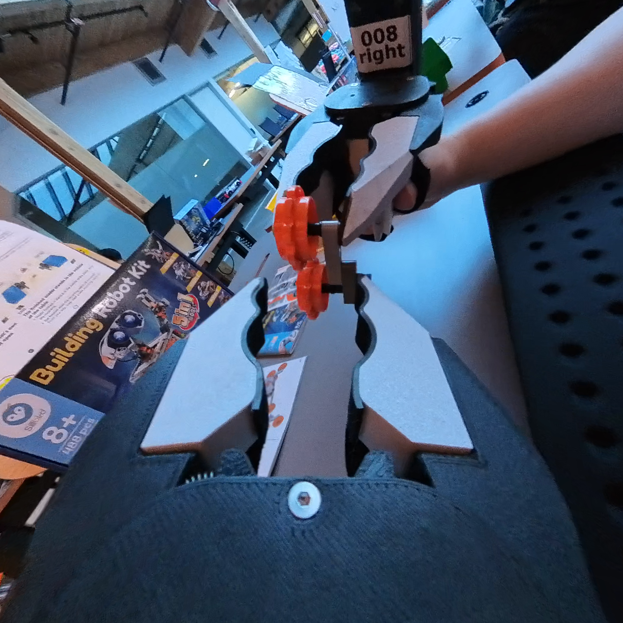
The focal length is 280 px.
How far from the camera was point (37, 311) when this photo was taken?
1.442ft

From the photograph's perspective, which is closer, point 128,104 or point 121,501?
point 121,501

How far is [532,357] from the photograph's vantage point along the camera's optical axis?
0.160 m

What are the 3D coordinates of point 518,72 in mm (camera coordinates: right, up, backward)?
(311, 362, -411)

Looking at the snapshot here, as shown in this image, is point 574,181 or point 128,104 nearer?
point 574,181

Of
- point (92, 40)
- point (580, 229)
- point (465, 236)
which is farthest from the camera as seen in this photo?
point (92, 40)

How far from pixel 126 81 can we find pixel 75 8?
1129 millimetres

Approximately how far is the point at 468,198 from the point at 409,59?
0.585ft

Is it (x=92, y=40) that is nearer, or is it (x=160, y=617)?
(x=160, y=617)

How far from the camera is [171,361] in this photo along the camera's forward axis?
85mm

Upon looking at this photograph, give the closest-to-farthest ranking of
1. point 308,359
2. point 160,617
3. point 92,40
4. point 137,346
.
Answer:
point 160,617 → point 308,359 → point 137,346 → point 92,40

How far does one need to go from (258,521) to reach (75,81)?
6140 millimetres

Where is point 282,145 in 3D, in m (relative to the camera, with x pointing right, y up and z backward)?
(-0.469, 2.666, -4.419)

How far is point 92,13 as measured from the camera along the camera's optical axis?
3.682m

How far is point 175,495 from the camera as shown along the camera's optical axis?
0.052 meters

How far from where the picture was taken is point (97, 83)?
415.7 cm

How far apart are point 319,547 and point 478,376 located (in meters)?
0.191

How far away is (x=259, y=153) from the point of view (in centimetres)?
297.3

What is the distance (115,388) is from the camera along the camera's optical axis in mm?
367

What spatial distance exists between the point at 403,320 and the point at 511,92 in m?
0.501

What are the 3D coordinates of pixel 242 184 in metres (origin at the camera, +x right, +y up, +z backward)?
(-0.674, 1.258, -2.722)

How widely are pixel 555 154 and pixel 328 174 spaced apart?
0.205 metres

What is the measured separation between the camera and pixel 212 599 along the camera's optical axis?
0.041 meters
